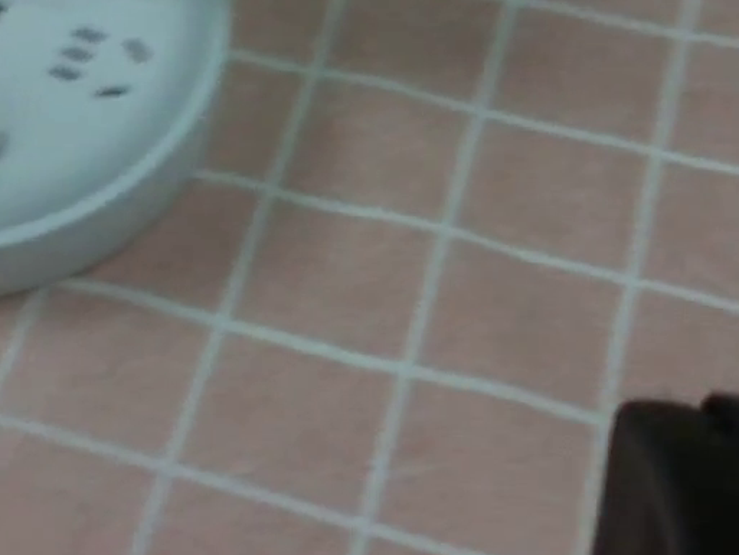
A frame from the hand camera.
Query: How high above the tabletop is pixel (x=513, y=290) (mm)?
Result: 0
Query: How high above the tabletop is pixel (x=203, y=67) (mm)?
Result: 25
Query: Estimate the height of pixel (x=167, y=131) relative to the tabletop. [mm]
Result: 24
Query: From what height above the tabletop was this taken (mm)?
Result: 303
